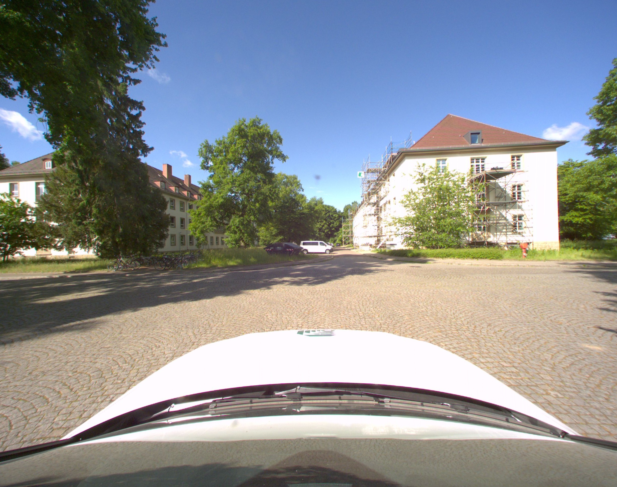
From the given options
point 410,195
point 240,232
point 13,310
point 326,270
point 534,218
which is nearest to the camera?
point 13,310

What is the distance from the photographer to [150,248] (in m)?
28.6

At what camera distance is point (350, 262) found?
17835 millimetres

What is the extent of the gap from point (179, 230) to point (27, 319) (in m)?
46.5

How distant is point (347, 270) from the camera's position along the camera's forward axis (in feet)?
39.1

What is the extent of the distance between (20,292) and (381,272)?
588 inches

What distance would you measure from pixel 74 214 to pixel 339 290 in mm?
25400

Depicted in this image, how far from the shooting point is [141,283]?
10.1m

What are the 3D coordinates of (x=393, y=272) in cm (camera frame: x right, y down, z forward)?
(380, 142, 1093)

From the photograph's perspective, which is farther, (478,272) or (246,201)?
(246,201)

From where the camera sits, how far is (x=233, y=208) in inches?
1457

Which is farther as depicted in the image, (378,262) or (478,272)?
(378,262)

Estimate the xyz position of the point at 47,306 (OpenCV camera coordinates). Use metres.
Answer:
(-7.43, 1.79, 6.47)

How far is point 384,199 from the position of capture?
3927cm

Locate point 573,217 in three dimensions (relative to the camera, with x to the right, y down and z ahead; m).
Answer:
(34.92, -3.31, 30.99)

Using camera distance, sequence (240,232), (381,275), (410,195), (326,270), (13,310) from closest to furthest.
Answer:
1. (13,310)
2. (381,275)
3. (326,270)
4. (410,195)
5. (240,232)

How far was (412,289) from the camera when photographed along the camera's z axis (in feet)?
23.2

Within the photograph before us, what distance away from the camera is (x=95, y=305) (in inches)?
252

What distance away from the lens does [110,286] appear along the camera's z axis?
973cm

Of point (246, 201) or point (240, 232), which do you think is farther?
point (240, 232)

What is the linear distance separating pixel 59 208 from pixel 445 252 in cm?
3234

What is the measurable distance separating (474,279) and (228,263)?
1548 centimetres

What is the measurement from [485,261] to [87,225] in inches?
1234
